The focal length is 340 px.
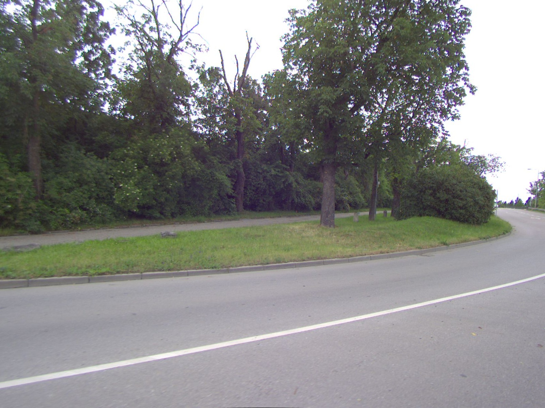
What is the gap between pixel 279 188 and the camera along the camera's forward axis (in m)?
32.9

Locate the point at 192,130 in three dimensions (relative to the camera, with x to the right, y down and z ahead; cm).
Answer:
(-533, -472, 2222)

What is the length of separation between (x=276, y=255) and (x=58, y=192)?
36.6ft

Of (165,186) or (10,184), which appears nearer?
(10,184)

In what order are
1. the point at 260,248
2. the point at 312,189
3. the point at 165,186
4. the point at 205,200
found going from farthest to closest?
the point at 312,189, the point at 205,200, the point at 165,186, the point at 260,248

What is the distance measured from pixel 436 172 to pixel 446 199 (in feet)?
5.67

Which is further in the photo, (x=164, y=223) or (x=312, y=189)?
(x=312, y=189)

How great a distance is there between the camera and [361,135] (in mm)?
16175

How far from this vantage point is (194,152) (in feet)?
73.4

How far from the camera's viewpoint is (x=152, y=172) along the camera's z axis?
17529 mm

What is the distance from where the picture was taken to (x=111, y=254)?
8.10 m

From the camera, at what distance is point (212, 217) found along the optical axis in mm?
20675

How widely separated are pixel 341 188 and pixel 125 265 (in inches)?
1358

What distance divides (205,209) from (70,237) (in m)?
10.2

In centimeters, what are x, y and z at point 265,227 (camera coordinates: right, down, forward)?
(-34, 101, 1495)

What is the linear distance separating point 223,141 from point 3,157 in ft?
46.3

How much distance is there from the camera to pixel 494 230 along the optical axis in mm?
19632

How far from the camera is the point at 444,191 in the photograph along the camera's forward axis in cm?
2100

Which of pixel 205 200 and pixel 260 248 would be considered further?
pixel 205 200

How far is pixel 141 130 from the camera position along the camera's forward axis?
18.1m

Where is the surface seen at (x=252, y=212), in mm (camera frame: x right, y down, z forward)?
(-1481, 620, 24851)

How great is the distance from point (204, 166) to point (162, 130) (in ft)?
11.2

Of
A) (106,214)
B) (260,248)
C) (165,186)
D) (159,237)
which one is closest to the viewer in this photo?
(260,248)
